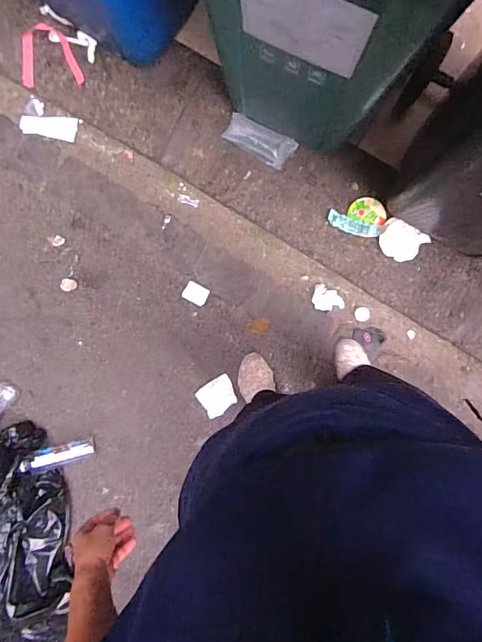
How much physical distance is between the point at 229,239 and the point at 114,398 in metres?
0.558

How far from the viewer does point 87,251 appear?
1.229 meters

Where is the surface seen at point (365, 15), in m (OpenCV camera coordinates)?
(0.161, -0.395, 0.554)

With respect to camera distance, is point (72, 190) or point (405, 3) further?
point (72, 190)

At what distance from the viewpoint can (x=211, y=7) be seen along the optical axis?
2.217 ft

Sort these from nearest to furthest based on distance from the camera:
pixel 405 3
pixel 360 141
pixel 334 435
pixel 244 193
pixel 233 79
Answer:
pixel 334 435, pixel 405 3, pixel 233 79, pixel 360 141, pixel 244 193

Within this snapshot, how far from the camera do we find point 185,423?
1.237 m

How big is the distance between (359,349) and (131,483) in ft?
2.420

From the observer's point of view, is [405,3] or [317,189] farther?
[317,189]

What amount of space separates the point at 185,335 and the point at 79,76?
74.5 cm

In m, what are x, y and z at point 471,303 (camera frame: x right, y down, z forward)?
(0.609, -0.046, 1.144)

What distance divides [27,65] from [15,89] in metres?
0.088

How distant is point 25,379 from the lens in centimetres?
123.8

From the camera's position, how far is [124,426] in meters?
1.242

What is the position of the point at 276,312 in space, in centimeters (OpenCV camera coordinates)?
(10.1, -2.5, 123.9)

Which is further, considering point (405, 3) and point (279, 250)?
point (279, 250)

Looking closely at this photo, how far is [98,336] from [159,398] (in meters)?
0.249

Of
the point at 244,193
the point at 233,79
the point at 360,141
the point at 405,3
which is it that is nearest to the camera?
the point at 405,3

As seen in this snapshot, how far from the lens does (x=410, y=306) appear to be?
3.905 ft

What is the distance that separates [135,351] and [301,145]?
72.2 centimetres

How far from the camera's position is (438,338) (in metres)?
1.219

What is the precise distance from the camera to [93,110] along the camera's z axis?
116.3 centimetres

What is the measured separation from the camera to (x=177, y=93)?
1.153m
